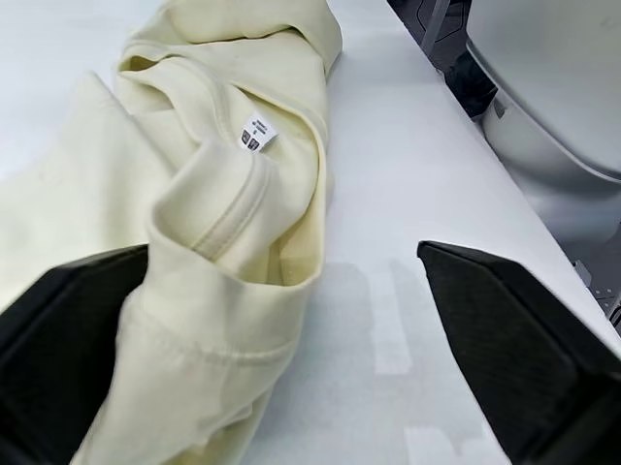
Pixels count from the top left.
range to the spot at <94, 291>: 65 millimeters
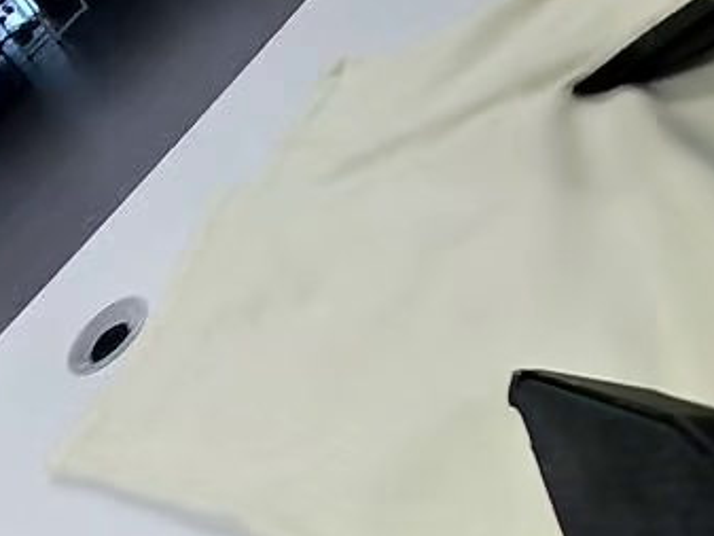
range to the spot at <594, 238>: 254 millimeters
